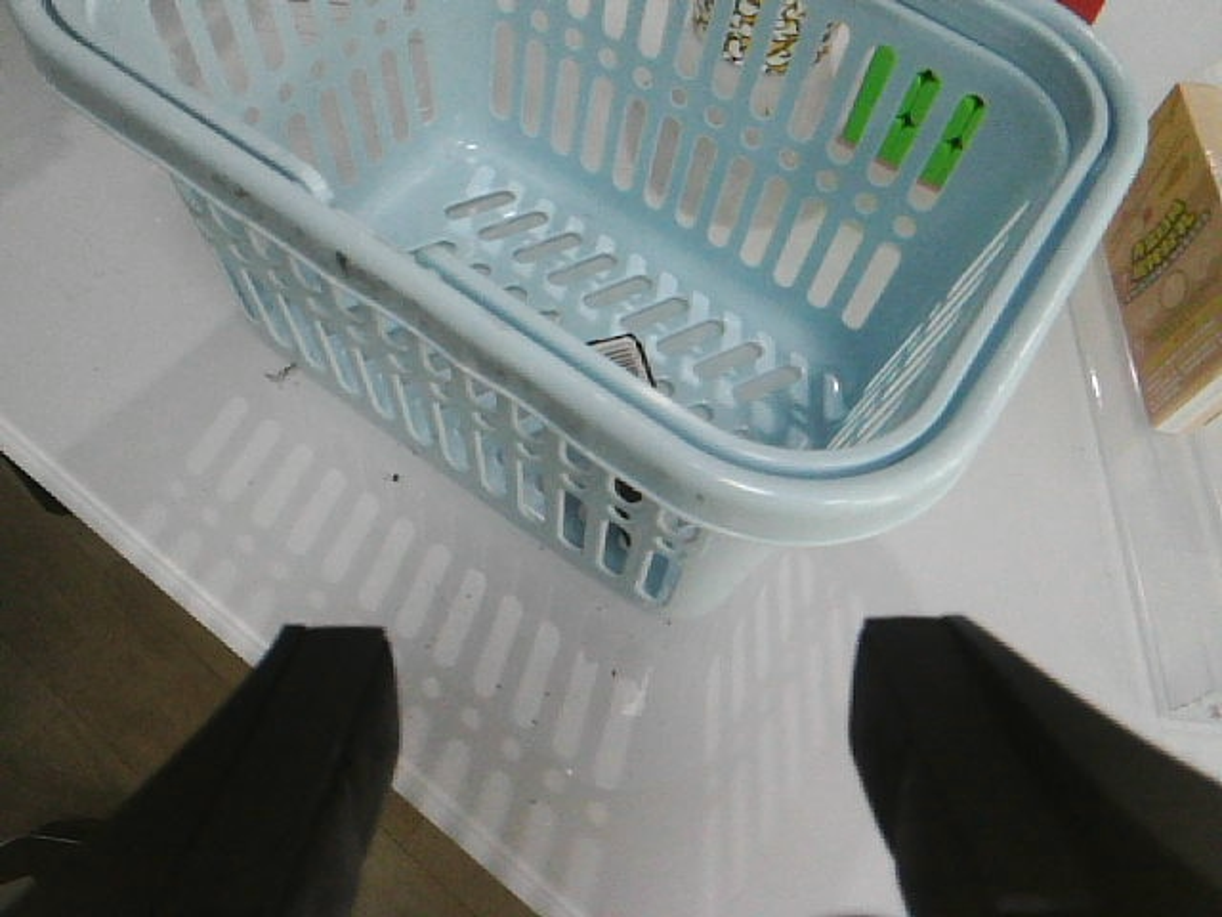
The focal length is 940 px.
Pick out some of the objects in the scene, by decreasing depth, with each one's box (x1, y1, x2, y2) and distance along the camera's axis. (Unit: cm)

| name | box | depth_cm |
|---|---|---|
| light blue plastic basket | [10, 0, 1144, 608] | 46.8 |
| brown cardboard box | [1106, 84, 1222, 432] | 46.5 |
| clear plastic container | [1071, 262, 1222, 726] | 45.2 |
| green object | [842, 46, 897, 145] | 36.2 |
| green object | [876, 69, 941, 168] | 35.3 |
| green object | [920, 96, 987, 189] | 34.8 |

